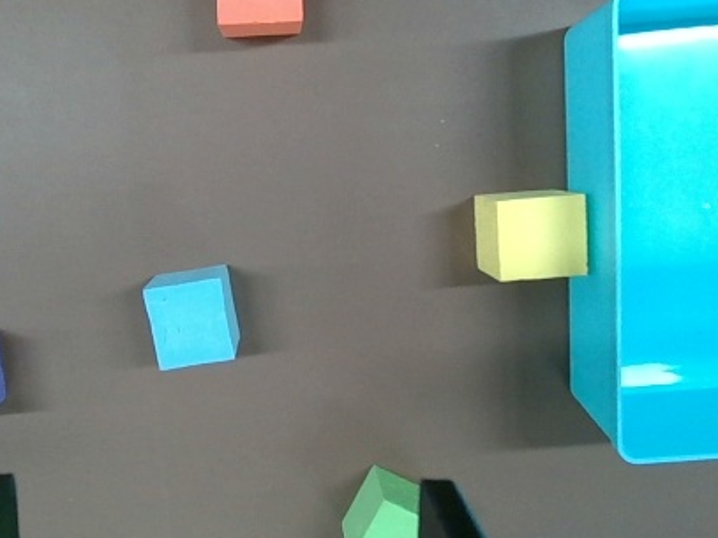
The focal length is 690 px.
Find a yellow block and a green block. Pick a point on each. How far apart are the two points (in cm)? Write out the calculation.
Yellow block: pixel (530, 230), depth ≈ 48.5 cm
Green block: pixel (380, 524), depth ≈ 52.1 cm
Difference across the image ≈ 24.6 cm
Depth difference = 52.1 - 48.5 = 3.6 cm
Distance = √(difference across the image² + depth difference²) = √(24.6² + 3.6²) = 24.9 cm
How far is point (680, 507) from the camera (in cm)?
57.8
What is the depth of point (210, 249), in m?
0.552
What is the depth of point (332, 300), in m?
0.557
